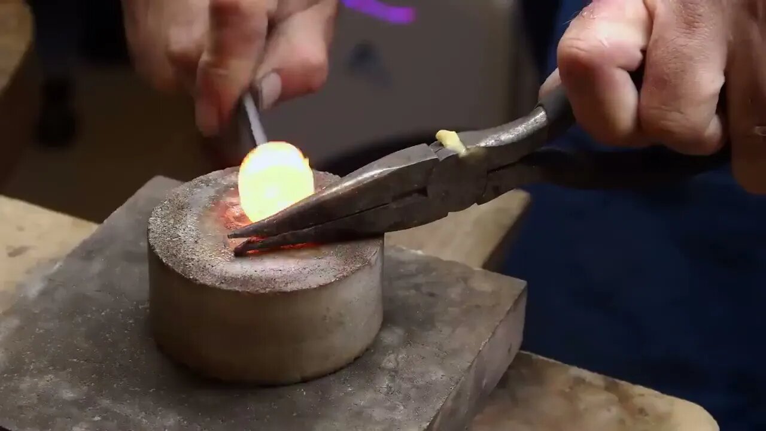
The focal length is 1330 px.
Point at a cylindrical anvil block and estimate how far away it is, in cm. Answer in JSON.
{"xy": [256, 292], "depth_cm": 40.8}
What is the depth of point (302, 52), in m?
0.537
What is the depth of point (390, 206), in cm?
43.1
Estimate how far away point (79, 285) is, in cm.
46.5
